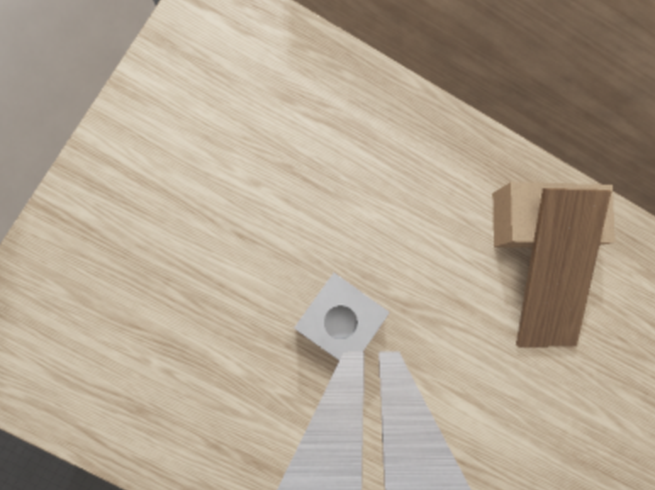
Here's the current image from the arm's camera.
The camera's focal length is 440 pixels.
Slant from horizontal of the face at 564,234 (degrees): 23
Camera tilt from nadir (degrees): 8
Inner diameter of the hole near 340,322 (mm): 35
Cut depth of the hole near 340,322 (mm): 20
